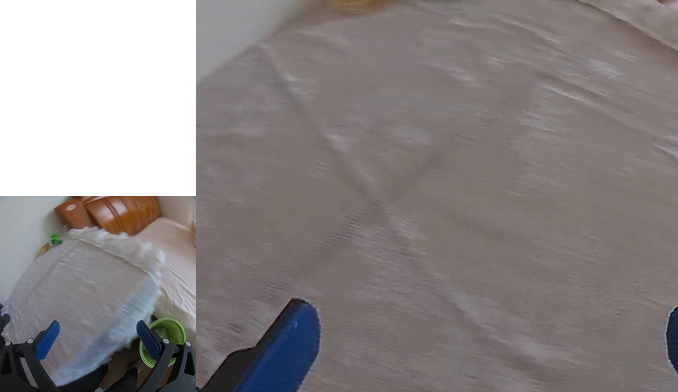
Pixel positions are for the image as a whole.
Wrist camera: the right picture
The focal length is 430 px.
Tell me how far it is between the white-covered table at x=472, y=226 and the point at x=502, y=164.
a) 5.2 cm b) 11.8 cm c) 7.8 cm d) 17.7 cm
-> a
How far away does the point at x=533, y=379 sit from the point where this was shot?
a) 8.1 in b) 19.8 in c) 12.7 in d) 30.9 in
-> a
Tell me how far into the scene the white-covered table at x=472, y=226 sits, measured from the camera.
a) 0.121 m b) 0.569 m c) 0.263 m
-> c
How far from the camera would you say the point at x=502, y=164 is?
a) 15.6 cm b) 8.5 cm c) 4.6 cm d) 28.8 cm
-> d
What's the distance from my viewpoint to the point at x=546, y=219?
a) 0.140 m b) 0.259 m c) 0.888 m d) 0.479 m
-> b
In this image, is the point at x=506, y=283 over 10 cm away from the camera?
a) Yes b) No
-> a
